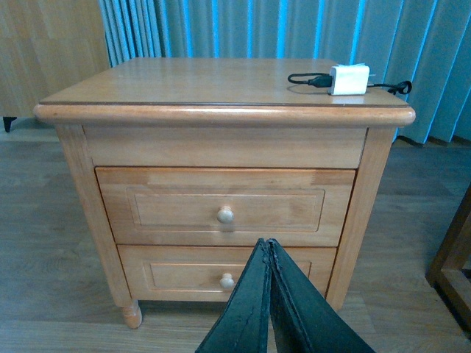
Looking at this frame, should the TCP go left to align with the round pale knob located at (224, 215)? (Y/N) Y
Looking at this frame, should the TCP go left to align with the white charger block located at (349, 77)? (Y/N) N
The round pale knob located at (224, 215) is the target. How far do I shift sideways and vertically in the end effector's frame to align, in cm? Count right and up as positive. [-2.6, -19.8]
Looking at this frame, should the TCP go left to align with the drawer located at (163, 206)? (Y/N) Y
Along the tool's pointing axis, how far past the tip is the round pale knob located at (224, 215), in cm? 28.1
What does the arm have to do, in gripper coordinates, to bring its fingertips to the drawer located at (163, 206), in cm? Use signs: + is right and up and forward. [-12.2, -19.3, 29.7]
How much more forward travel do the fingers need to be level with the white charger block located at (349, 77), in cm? 34.1
